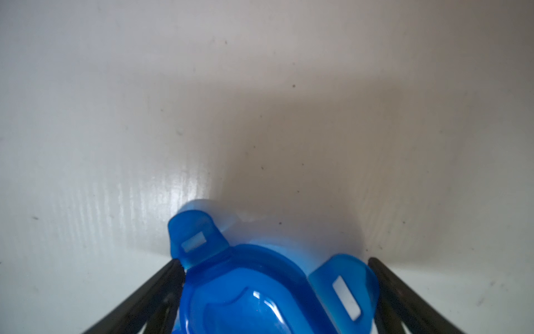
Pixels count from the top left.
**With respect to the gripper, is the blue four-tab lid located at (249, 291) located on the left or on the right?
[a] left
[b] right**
[a]

